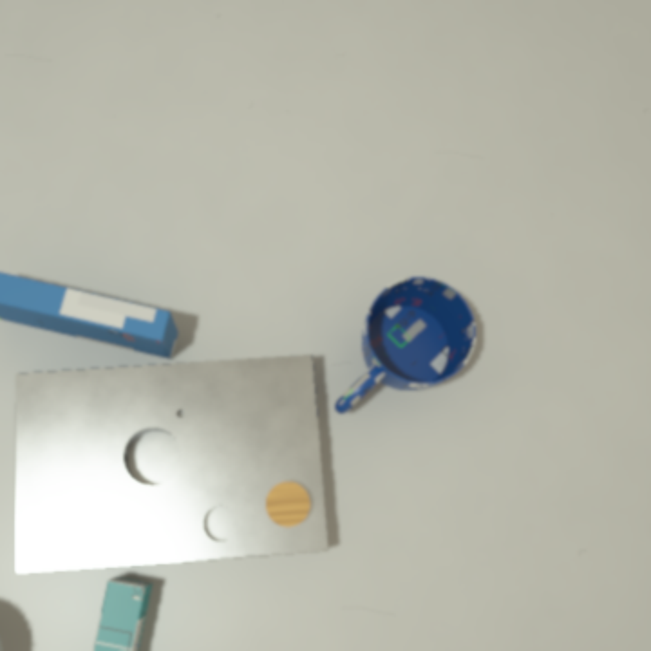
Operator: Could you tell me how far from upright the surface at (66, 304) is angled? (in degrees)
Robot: 90
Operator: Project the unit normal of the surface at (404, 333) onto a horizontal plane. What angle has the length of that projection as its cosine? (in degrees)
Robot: 90
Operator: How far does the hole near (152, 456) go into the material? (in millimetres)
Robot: 23
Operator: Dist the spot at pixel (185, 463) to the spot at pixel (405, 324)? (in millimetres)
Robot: 187
